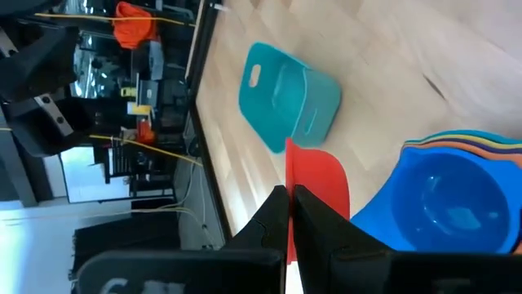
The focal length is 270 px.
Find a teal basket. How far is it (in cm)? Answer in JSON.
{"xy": [289, 93], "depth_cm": 38.8}
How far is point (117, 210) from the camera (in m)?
4.473
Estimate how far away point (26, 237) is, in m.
3.719
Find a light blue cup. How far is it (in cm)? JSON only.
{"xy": [443, 208], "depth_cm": 16.6}
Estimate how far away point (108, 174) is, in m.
2.639
